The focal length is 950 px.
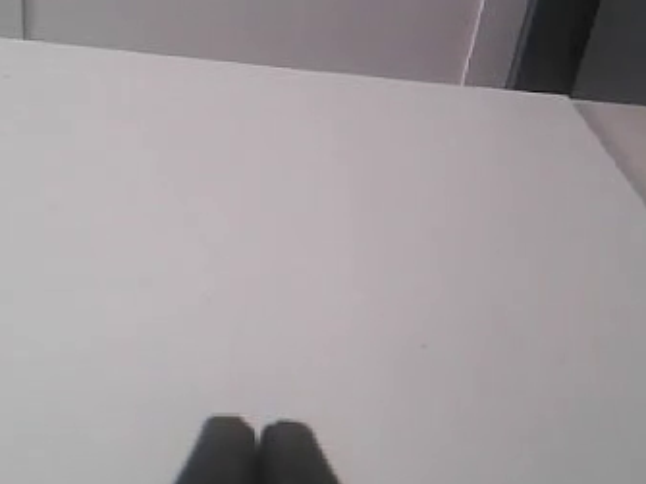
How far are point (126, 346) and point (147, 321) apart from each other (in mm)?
21

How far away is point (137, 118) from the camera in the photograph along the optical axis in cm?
61.1

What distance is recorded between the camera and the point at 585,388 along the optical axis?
434 millimetres

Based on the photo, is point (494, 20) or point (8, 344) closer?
point (8, 344)

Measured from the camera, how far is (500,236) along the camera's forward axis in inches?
21.25

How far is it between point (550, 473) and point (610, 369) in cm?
8.4

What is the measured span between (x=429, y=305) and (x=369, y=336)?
1.74 inches

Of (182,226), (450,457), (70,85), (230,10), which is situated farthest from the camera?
(230,10)

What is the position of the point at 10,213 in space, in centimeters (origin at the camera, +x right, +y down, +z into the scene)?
(-16.6, -1.5, 49.6)

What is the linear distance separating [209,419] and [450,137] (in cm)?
32.3

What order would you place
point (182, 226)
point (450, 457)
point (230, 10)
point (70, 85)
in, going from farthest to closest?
point (230, 10) → point (70, 85) → point (182, 226) → point (450, 457)

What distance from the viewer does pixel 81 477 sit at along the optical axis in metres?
0.35

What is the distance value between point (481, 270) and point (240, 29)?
457mm

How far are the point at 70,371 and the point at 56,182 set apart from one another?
163mm

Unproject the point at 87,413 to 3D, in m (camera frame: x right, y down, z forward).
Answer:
(-0.095, 0.069, 0.378)

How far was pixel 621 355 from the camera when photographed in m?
0.46

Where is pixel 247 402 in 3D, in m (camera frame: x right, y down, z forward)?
(-0.031, 0.067, 0.396)

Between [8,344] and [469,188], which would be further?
[469,188]

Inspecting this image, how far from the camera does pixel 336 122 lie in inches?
25.29

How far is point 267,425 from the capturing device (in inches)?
4.28

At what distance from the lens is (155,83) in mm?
663

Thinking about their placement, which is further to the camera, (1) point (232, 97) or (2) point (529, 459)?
(1) point (232, 97)

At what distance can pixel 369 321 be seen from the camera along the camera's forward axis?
1.497 feet
